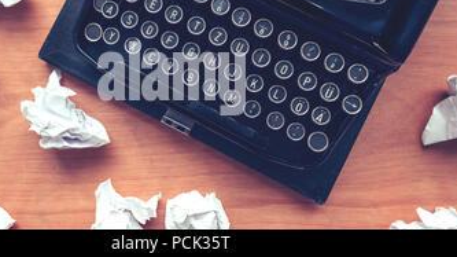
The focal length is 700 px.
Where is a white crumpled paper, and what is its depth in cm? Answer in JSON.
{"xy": [62, 118], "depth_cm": 56.7}
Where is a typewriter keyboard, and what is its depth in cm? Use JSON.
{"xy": [239, 28], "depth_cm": 54.8}
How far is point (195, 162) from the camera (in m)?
0.579
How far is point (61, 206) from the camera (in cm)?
57.8
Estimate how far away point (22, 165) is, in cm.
58.2
